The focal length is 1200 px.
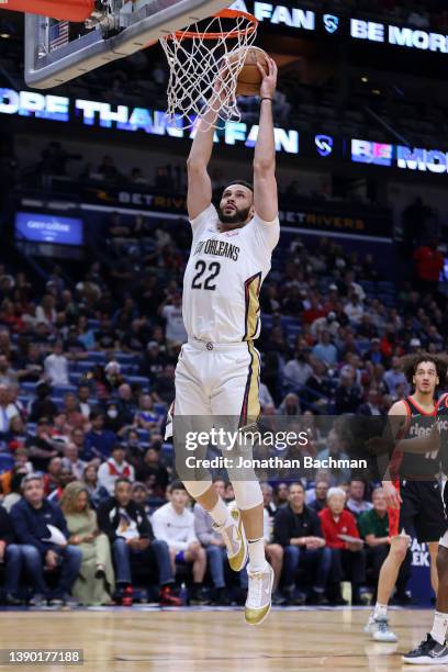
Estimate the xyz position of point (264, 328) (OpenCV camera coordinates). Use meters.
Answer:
(0.72, -0.13, 21.50)

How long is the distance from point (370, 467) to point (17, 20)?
12.6m

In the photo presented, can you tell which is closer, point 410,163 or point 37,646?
point 37,646

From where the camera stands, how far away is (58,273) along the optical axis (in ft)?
68.2

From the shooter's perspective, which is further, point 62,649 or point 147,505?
point 147,505

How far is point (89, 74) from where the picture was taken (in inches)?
824

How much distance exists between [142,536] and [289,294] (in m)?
10.1

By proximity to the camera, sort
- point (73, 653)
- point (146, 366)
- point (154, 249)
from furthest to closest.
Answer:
point (154, 249)
point (146, 366)
point (73, 653)

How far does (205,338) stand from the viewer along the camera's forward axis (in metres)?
7.00

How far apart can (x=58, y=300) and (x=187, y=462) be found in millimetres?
12900

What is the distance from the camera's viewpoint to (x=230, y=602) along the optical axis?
13.2 meters

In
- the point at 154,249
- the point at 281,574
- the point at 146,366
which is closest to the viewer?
the point at 281,574

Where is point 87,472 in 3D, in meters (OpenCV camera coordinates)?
(-1.55, 1.55, 13.59)

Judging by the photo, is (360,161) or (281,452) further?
(360,161)

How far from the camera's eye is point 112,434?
15.4 m

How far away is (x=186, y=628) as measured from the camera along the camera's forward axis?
9953 mm

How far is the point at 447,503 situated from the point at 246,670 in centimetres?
171

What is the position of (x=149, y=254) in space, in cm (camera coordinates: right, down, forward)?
(-140, -154, 2262)

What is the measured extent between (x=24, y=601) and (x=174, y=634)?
334 centimetres

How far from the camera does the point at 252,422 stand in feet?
22.8

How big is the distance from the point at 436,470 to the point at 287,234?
17533mm

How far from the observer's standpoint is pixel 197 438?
7.10m

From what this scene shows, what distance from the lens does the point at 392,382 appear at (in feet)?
65.6
